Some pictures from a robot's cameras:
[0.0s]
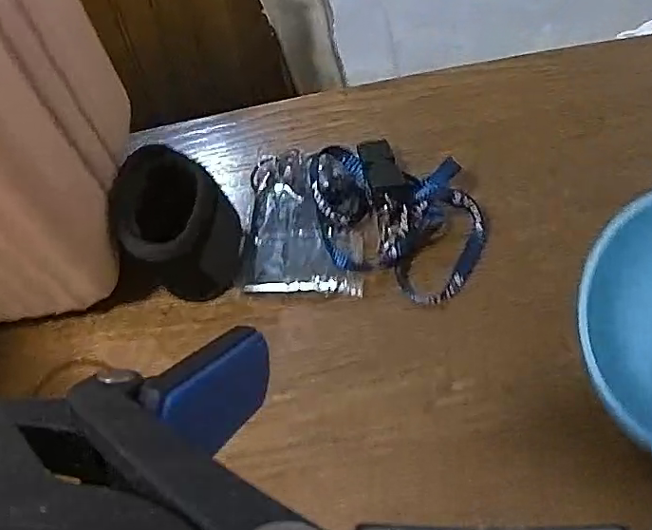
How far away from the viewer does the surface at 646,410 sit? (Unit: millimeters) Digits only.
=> 323
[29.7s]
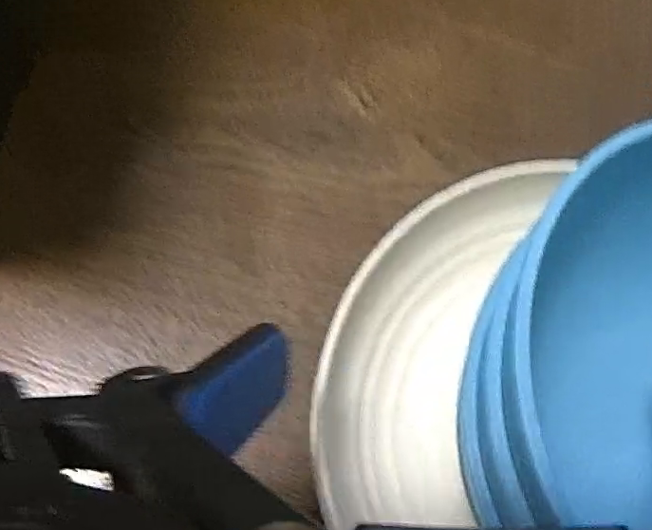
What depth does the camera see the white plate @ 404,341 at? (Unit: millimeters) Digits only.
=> 253
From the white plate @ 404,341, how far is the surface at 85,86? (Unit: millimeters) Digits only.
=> 175
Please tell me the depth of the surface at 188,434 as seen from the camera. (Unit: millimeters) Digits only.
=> 90
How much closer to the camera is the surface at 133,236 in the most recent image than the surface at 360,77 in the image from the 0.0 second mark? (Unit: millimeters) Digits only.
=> 1199
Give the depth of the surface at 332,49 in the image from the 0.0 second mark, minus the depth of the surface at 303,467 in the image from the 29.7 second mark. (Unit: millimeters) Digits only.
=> 374
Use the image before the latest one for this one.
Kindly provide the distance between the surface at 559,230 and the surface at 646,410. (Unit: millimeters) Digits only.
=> 122
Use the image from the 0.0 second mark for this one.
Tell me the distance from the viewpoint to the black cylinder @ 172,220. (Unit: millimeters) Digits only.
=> 403
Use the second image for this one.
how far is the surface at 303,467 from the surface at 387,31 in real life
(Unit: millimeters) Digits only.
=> 202
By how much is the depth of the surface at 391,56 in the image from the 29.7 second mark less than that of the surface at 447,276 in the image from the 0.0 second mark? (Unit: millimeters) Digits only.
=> 78
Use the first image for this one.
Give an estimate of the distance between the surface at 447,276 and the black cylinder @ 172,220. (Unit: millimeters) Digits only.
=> 160
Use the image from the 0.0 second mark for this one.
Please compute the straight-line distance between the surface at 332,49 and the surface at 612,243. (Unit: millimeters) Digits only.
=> 383
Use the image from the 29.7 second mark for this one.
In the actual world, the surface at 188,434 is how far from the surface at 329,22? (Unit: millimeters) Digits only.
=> 271
